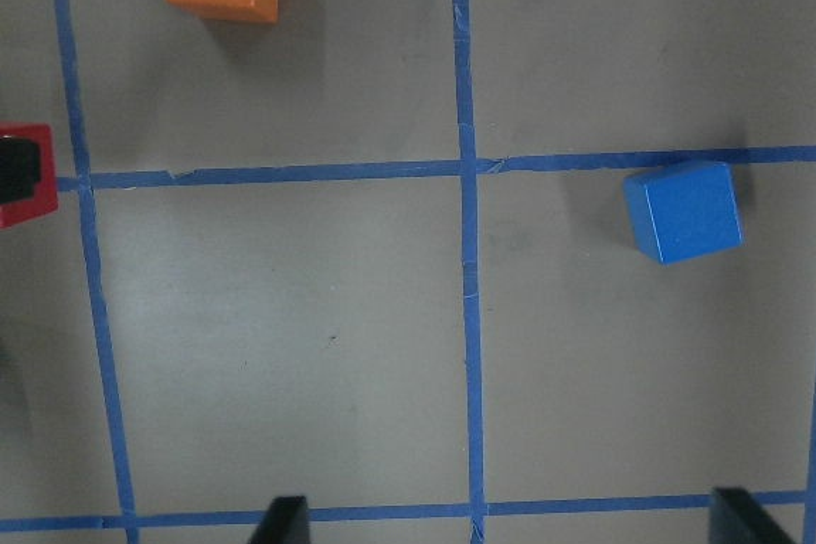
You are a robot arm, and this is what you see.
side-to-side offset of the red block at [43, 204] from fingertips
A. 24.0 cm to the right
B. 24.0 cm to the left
B. 24.0 cm to the left
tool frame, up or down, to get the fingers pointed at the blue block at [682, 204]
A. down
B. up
B. up
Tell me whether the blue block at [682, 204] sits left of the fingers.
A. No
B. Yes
A. No
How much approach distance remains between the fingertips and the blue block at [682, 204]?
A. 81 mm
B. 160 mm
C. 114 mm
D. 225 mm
D. 225 mm
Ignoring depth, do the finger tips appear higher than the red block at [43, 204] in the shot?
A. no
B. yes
A. no
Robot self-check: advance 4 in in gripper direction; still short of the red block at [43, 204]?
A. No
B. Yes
B. Yes
